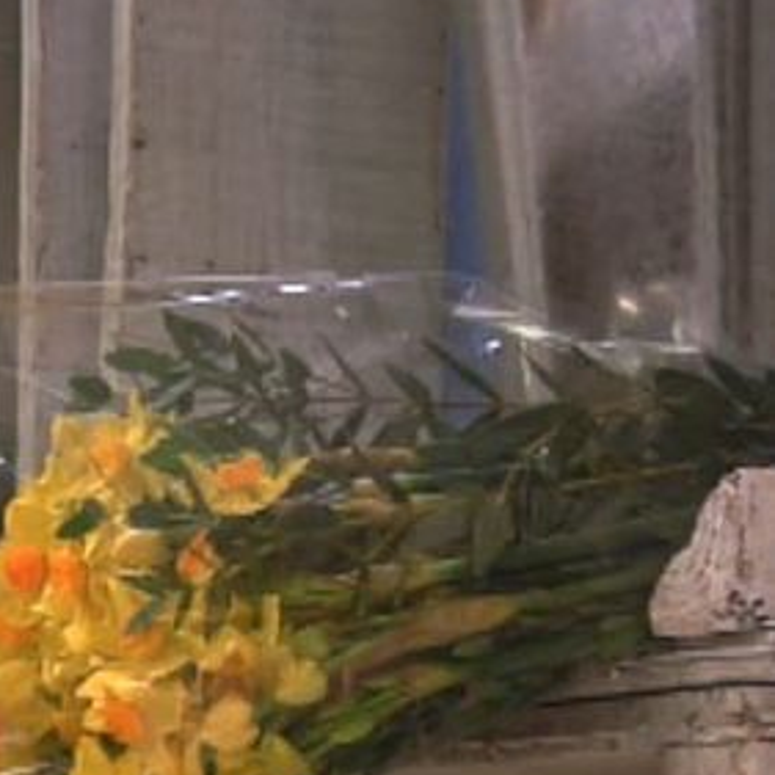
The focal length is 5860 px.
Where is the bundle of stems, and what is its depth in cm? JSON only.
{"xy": [445, 508], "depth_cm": 181.8}
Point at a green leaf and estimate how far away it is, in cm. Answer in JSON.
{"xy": [489, 533], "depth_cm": 179.0}
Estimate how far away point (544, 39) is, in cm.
201.0
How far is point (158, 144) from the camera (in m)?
2.127
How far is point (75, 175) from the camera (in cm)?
219.6
